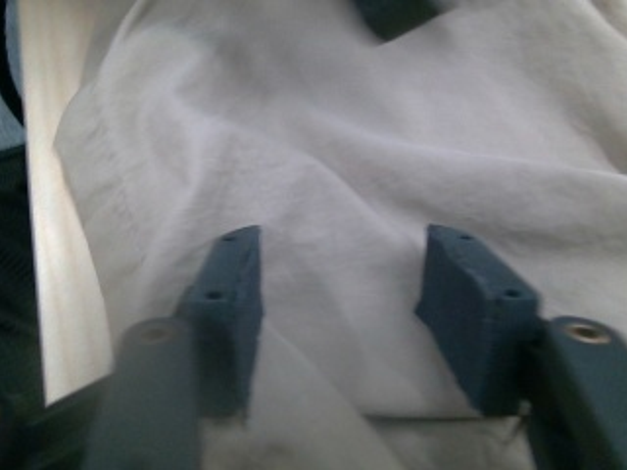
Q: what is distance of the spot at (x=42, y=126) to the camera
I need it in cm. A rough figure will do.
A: The depth is 14 centimeters.
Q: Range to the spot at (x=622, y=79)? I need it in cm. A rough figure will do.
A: Roughly 13 centimeters.
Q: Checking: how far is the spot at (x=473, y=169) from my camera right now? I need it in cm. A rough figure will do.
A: Somewhere near 11 centimeters.
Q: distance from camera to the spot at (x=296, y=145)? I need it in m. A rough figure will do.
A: Depth: 0.12 meters.
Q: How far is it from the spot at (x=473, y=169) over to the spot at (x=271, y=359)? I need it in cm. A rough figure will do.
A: It's about 7 centimeters.
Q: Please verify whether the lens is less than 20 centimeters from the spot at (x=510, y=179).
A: Yep.
